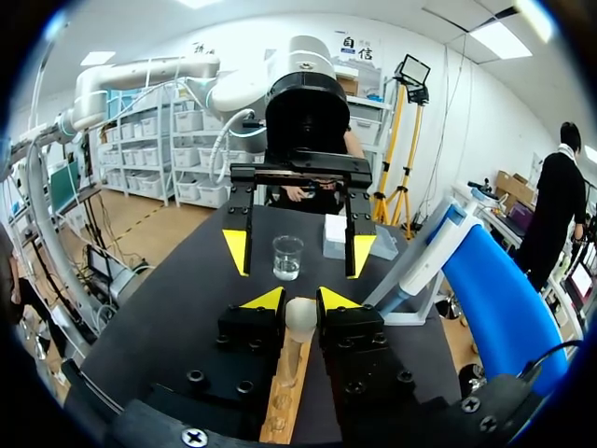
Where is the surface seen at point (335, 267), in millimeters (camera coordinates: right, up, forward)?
(83, -123, 479)

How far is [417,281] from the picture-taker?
0.192m

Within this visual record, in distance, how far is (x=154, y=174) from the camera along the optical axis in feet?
7.296

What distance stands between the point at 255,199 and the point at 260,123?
1875 millimetres

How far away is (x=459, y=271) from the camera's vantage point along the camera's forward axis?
0.154 meters

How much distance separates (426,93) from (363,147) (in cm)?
84.0

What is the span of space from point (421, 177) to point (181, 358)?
261.7cm

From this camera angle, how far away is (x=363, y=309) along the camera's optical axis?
0.086 meters

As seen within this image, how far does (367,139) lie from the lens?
1.599m

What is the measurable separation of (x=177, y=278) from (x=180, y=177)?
7.595 feet

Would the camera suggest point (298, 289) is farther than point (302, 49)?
Yes

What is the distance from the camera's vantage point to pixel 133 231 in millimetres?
1602

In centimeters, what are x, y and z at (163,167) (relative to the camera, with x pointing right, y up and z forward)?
(-179.6, 65.6, 203.3)

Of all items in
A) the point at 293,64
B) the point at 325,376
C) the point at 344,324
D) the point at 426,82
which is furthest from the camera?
the point at 426,82

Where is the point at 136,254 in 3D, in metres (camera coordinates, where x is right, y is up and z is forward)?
(-1.543, -0.337, 1.328)

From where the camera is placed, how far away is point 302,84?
11.3 cm

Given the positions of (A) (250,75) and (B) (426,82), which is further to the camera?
(B) (426,82)

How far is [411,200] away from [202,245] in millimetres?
2438

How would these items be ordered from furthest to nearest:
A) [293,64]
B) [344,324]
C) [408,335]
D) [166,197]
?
[166,197] > [408,335] > [293,64] > [344,324]

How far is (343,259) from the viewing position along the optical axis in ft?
1.670

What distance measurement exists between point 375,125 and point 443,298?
160.8 cm

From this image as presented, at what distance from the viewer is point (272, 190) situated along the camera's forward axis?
4.869ft

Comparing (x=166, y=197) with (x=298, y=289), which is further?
(x=166, y=197)
